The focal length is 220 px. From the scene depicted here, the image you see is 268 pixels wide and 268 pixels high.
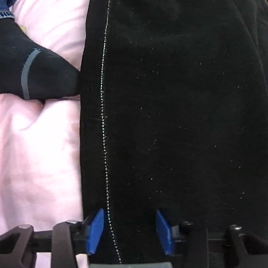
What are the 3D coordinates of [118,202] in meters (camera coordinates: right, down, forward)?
(-0.011, 0.049, 0.153)

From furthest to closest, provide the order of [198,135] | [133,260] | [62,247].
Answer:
[198,135] > [133,260] > [62,247]

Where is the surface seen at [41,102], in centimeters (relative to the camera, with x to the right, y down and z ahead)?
(-8.2, -3.0, 18.4)

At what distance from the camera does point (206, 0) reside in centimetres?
24.6

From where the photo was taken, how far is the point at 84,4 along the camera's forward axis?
8.59 inches

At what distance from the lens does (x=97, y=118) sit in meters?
0.179

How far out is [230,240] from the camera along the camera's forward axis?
7.4cm

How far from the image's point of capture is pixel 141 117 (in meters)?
0.172

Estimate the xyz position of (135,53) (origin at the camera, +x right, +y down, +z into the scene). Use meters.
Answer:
(0.001, -0.076, 0.195)

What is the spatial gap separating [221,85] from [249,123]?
0.047 meters

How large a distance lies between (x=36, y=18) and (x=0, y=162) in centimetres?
15.6

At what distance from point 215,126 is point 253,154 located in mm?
47

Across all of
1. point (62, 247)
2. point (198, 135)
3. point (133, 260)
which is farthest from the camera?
point (198, 135)

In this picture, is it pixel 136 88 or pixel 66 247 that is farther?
pixel 136 88

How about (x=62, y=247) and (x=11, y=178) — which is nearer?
(x=62, y=247)

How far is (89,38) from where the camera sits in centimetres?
19.8

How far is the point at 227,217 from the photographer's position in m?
0.157

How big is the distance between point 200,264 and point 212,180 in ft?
0.376

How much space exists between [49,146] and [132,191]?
0.241 feet

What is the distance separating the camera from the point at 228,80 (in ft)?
0.682

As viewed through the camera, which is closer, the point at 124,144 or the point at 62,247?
the point at 62,247

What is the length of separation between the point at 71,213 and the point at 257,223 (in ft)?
0.517

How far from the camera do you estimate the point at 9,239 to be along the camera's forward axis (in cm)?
7.2
